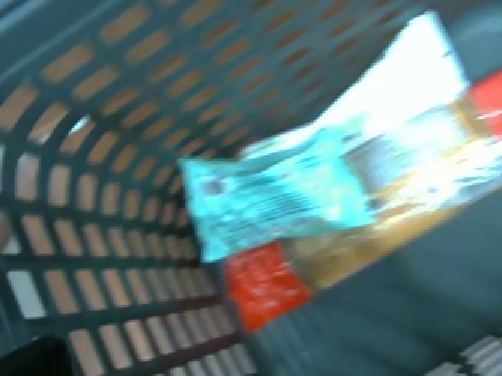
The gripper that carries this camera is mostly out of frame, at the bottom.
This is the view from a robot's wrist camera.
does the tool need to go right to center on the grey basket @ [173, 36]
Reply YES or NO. NO
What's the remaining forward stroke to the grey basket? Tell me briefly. 211 millimeters along the approach axis.
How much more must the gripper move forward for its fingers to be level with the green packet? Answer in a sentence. That'd be 255 millimeters.
